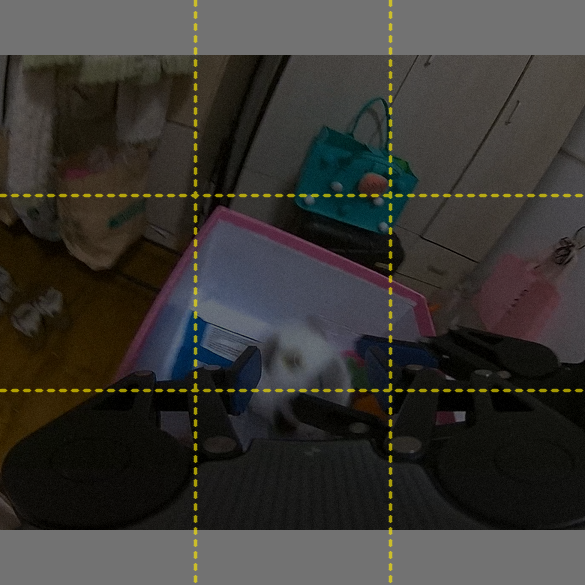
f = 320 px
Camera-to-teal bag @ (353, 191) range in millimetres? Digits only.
780
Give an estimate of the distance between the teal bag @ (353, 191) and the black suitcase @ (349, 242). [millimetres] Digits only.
140
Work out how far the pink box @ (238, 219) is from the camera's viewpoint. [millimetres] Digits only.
251
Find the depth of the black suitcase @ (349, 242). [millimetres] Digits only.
846
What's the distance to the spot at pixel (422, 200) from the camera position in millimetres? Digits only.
993
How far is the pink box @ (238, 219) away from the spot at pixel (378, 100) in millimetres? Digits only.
732
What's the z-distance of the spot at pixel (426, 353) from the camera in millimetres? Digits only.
180
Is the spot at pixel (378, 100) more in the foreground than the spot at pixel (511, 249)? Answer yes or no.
yes
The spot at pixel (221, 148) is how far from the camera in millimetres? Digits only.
1108
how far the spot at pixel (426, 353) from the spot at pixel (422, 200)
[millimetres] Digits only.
956
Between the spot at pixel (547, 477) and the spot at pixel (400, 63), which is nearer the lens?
spot at pixel (547, 477)
